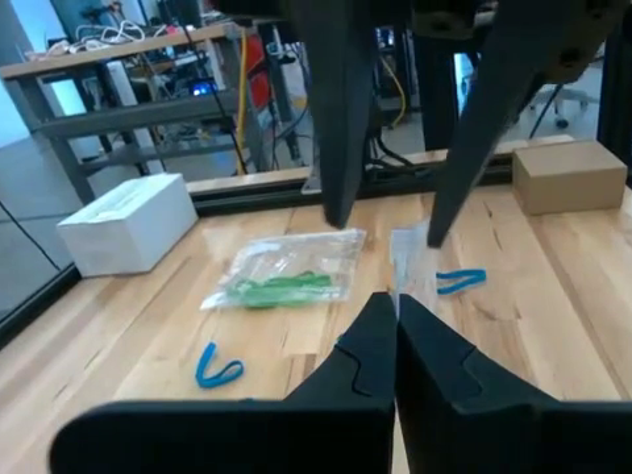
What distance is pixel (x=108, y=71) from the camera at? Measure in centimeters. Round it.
288 centimeters, roughly.
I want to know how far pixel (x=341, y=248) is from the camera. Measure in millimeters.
The depth is 524 millimeters.
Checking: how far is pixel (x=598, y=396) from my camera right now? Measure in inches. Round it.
It's 11 inches away.
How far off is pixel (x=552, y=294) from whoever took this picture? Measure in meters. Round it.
Estimated at 0.37 meters.
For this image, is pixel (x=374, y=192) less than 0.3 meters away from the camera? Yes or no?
no
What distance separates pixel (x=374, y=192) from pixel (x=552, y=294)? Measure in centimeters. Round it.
Close to 32 centimeters.
